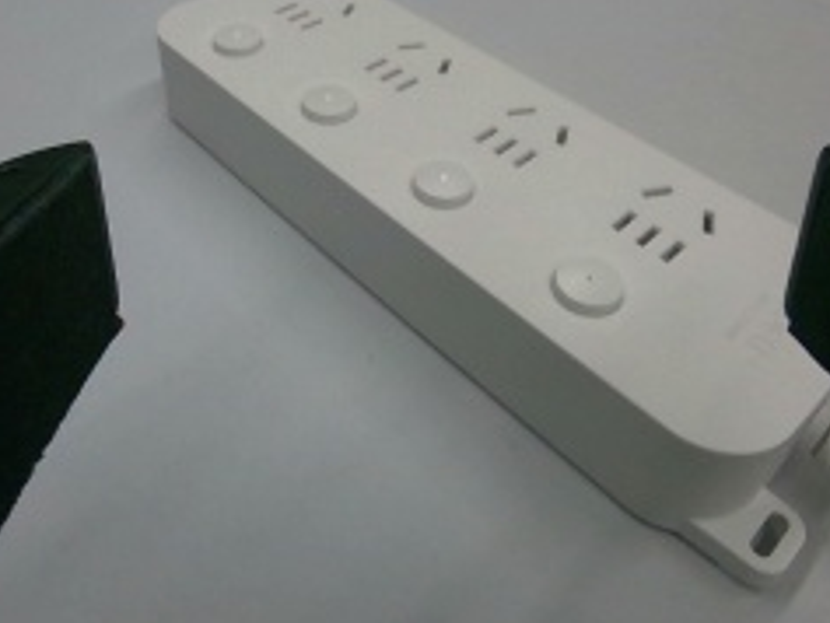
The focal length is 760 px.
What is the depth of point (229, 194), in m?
0.22
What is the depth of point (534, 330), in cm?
15.2
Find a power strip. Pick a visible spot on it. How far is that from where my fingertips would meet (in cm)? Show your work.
Where the fingertips would meet: pixel (463, 227), depth ≈ 11.2 cm
Power strip: pixel (583, 271), depth ≈ 15.9 cm
Ahead = object depth − fingertip depth = 15.9 − 11.2 = 4.7 cm
Right of the fingertips ≈ 2.9 cm
Down from the fingertips ≈ 1.0 cm
Distance = √(ahead² + right² + down²) = √(4.7² + 2.9² + 1.0²) = 5.6 cm
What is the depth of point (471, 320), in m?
0.17
